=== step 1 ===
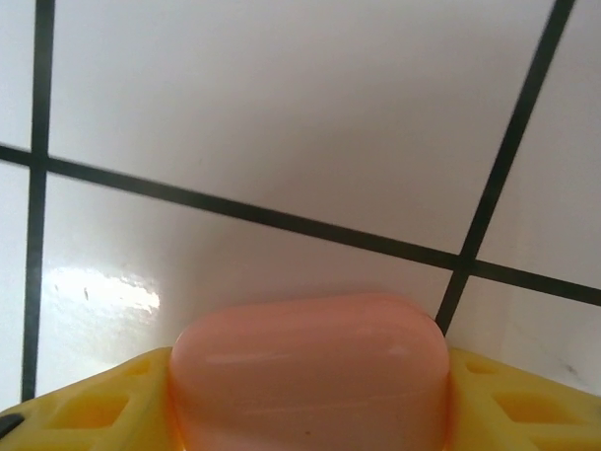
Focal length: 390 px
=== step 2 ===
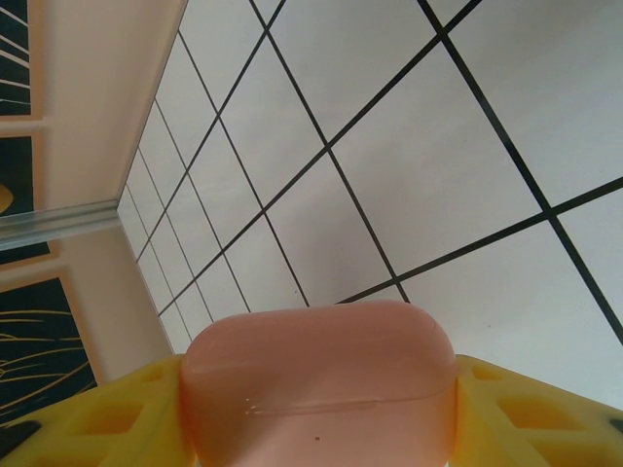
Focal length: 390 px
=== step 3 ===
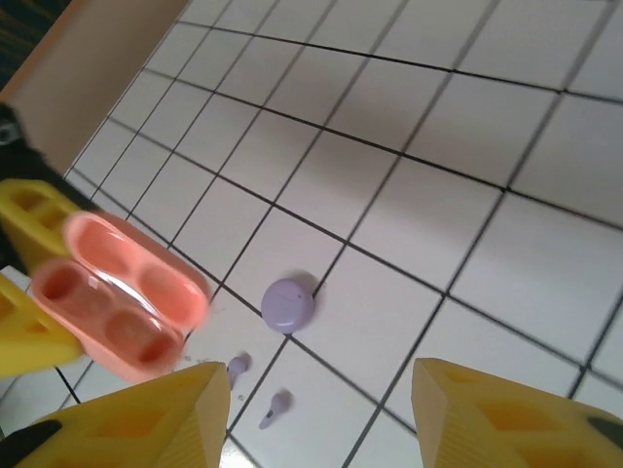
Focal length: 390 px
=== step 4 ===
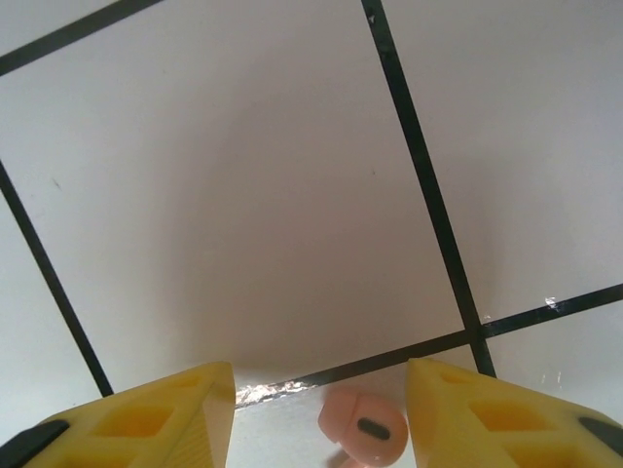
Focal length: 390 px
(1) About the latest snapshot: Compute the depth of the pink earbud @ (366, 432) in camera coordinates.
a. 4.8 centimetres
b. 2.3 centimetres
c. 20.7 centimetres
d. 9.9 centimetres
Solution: d
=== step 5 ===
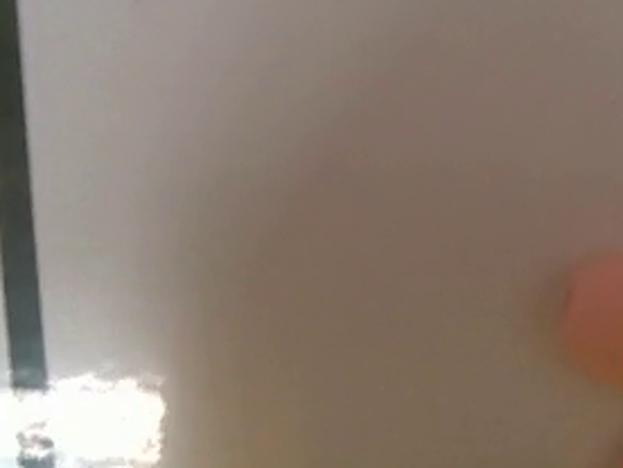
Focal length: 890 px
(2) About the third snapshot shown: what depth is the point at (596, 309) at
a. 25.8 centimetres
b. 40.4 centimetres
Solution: a
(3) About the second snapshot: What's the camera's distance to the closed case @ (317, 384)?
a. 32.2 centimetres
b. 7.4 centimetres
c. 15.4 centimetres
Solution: b
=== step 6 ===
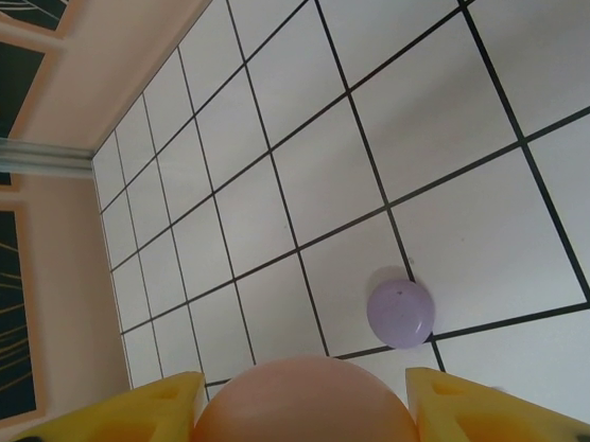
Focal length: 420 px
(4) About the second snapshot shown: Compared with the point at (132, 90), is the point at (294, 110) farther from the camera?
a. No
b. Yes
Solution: a
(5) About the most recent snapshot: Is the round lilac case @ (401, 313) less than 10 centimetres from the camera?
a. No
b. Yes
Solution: a
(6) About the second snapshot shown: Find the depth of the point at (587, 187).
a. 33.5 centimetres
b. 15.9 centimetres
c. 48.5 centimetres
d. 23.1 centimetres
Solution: b
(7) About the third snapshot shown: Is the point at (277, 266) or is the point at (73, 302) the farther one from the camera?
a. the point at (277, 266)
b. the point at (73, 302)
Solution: a
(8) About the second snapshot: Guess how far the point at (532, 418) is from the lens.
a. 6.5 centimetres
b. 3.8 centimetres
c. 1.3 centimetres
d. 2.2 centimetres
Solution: a
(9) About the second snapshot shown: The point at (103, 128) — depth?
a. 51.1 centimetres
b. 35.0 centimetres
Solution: a
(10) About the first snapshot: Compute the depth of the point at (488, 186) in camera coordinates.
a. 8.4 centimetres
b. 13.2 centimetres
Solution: a
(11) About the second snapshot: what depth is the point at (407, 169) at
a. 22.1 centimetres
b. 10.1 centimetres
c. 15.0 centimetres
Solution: a
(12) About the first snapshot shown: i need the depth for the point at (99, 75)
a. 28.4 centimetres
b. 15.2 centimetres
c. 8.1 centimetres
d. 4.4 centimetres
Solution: c
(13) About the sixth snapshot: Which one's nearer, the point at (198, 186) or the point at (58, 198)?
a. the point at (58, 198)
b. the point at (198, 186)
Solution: b
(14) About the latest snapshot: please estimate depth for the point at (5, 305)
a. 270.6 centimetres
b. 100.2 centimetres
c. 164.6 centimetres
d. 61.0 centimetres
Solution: d
